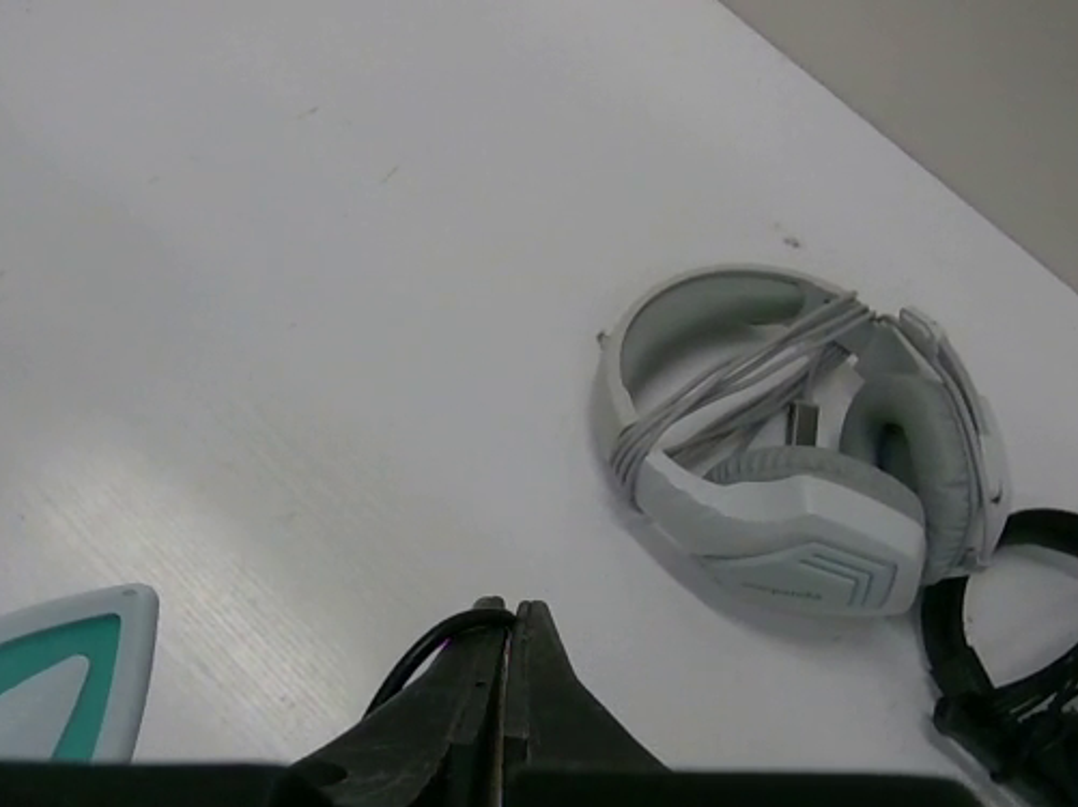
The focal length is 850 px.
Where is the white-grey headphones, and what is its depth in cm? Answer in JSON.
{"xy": [814, 528], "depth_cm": 38.3}
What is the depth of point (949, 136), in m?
0.593
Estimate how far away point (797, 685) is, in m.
0.449
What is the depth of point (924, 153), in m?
0.613
